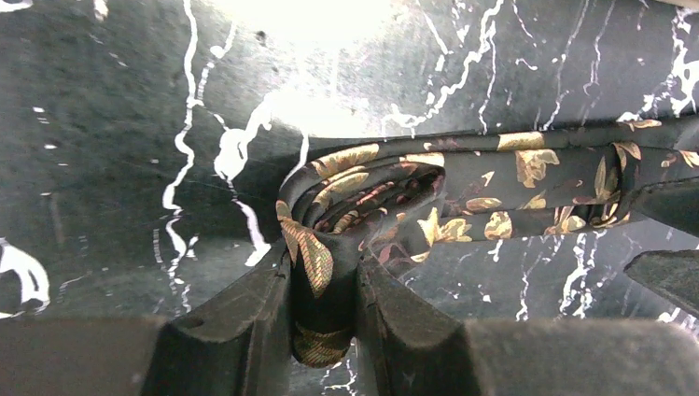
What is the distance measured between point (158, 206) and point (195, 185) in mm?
16

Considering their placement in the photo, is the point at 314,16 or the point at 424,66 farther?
the point at 424,66

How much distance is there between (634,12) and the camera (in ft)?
0.673

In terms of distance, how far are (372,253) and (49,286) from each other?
0.125 meters

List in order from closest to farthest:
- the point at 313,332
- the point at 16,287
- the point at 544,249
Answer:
the point at 313,332 < the point at 16,287 < the point at 544,249

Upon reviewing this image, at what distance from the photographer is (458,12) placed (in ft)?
0.554

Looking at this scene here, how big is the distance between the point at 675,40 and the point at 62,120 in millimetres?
292

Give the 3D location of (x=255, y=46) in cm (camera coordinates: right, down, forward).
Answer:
(-3.4, -5.4, 14.3)

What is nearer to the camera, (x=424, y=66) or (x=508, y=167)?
(x=424, y=66)

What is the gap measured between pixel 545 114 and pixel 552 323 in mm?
200

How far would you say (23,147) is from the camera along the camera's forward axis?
0.418ft

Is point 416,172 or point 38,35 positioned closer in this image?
point 38,35

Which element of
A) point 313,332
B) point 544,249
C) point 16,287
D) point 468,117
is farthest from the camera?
point 544,249

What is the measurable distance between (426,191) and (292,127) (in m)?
0.062

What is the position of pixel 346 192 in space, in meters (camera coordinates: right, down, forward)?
(-0.001, -0.002, 0.157)

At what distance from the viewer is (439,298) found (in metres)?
0.234

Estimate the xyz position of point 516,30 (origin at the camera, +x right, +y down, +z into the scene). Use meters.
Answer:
(0.074, -0.075, 0.183)

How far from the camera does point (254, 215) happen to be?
16.9 cm

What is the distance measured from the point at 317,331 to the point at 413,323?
48 millimetres

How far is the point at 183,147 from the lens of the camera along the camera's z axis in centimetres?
14.7

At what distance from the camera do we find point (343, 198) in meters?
0.157

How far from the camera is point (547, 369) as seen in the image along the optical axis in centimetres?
3.2

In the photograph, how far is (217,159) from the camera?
0.506 ft
